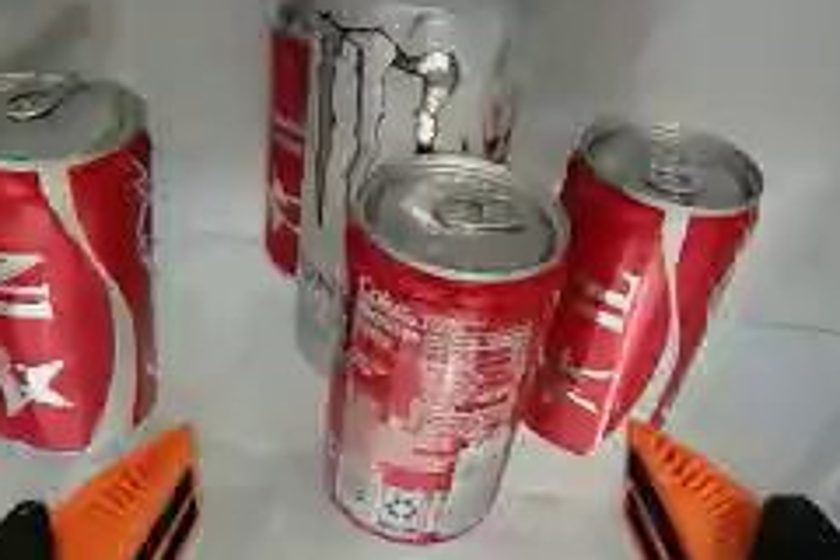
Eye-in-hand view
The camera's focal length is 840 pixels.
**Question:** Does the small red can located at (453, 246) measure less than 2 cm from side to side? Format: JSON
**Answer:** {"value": false}

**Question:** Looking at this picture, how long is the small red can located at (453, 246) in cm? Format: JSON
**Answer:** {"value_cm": 10.9}

